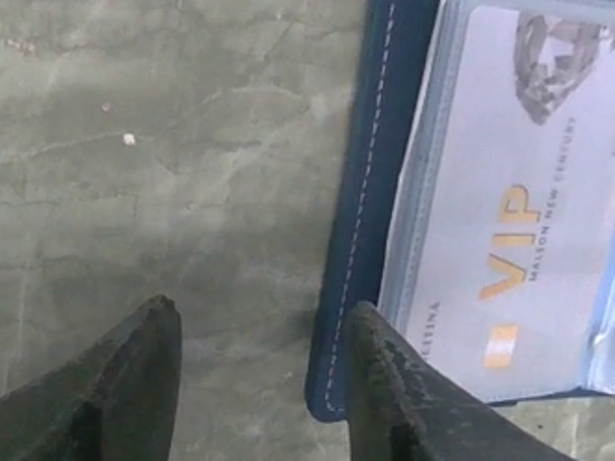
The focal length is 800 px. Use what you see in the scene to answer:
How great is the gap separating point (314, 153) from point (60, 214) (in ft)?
0.17

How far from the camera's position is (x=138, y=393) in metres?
0.11

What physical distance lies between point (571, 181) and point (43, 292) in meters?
0.12

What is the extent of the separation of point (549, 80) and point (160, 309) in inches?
3.69

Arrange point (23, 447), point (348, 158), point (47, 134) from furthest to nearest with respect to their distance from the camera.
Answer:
point (348, 158) → point (47, 134) → point (23, 447)

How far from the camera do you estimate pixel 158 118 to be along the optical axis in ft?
0.51

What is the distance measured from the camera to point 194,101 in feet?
0.51

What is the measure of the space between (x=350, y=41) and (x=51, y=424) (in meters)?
0.10

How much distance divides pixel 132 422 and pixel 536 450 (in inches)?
2.04

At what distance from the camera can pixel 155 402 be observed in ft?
0.40

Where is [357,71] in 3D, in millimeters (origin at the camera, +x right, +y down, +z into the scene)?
(10, -33, 166)

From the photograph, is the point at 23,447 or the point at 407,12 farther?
the point at 407,12

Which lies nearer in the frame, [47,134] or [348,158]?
[47,134]

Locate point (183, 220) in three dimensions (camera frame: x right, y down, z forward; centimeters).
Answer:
(-2.5, -0.2, 16.2)

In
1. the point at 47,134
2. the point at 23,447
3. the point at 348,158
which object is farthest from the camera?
the point at 348,158

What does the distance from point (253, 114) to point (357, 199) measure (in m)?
0.03

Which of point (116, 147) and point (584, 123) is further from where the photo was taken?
point (584, 123)

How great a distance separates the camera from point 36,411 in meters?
0.09

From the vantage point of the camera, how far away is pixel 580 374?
20.4cm

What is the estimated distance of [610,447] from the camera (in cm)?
23.0

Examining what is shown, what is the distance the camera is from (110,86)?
0.15 meters

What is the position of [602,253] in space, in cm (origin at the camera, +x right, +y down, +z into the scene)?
(7.0, 0.5, 19.3)

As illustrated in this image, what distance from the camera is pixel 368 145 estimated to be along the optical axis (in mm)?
164
